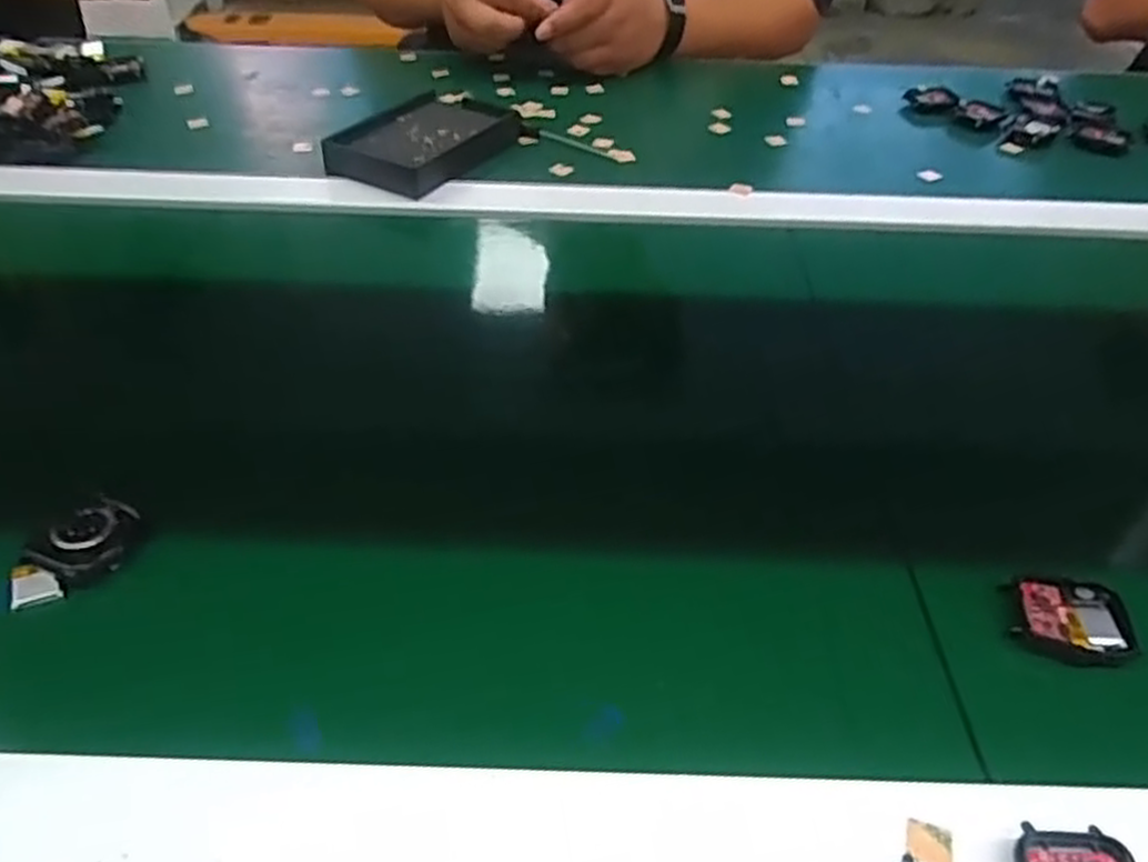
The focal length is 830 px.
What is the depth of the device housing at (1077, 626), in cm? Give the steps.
Edge pixels: (1007, 631), (1137, 639)
True span ≈ 5.3 cm
Span in pixels = √((1137 − 1007)² + (639 − 631)²) = 130 px
Depth = focal length × true span ÷ span in pixels = 830 × 5.3 ÷ 130 = 33.8 cm
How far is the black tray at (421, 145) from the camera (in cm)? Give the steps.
Edge pixels: (347, 178), (505, 109)
True span ≈ 13.5 cm
Span in pixels = √((505 − 347)² + (178 − 109)²) = 172 px
Depth = focal length × true span ÷ span in pixels = 830 × 13.5 ÷ 172 = 65.1 cm
